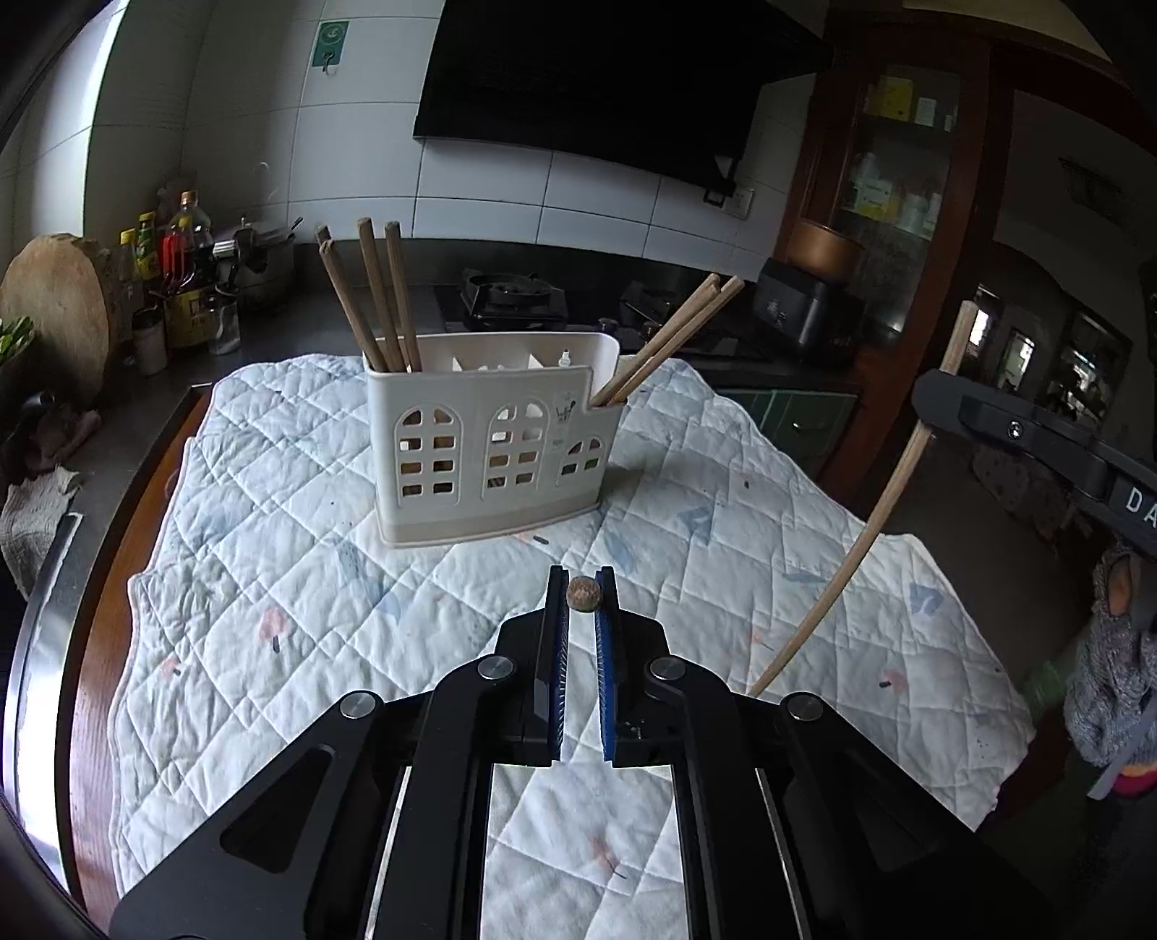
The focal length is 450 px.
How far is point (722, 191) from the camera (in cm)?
107.9
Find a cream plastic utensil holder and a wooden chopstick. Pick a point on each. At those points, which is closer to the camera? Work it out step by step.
Cream plastic utensil holder: at (488, 442), depth ≈ 29.2 cm
Wooden chopstick: at (391, 351), depth ≈ 22.6 cm
Comparison: 22.6 < 29.2
Closer to the camera: wooden chopstick
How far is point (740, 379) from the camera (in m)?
0.897
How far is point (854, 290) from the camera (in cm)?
114.7
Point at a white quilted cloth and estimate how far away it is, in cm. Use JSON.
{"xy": [271, 599], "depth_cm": 24.6}
